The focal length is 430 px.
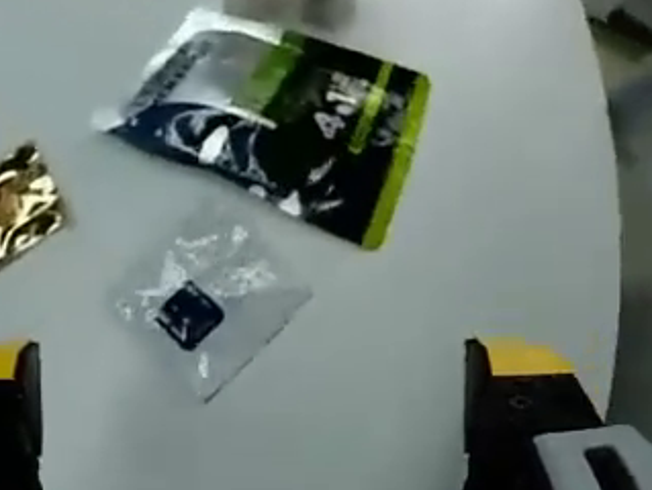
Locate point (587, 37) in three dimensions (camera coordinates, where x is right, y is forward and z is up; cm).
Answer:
(24.8, 30.8, 16.6)

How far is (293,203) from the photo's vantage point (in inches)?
7.71

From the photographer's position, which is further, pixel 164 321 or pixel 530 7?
pixel 530 7

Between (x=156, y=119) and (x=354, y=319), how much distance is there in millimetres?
140

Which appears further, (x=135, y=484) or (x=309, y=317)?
(x=309, y=317)

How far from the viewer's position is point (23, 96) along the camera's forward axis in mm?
203

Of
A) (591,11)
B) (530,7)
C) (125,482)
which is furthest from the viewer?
(591,11)

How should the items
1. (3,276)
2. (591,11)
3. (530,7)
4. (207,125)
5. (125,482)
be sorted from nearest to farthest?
1. (125,482)
2. (3,276)
3. (207,125)
4. (530,7)
5. (591,11)

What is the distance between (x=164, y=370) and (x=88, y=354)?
0.107 ft

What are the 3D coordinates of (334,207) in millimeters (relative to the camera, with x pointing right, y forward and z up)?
(4, 199, 17)

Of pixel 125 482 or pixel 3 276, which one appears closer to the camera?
pixel 125 482

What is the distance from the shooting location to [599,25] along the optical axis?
5.388 ft

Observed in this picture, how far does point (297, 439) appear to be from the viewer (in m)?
0.155

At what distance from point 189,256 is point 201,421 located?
7.1 centimetres

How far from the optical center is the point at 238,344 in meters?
0.167

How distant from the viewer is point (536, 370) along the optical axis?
9.5cm

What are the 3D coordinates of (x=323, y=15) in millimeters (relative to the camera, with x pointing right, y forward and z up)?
(3, 250, 145)

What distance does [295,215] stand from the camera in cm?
19.4

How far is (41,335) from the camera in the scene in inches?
5.99

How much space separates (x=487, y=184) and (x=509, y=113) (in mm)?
62

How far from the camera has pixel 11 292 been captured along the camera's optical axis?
15.6 centimetres

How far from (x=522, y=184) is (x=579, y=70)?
14.8 cm

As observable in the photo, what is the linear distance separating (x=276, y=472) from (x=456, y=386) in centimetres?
7.9
